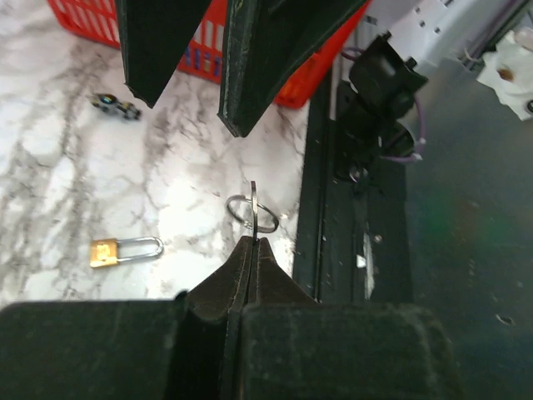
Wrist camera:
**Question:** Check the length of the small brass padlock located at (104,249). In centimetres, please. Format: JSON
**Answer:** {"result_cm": 7.3}

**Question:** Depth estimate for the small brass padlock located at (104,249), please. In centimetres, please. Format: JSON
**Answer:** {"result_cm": 34.6}

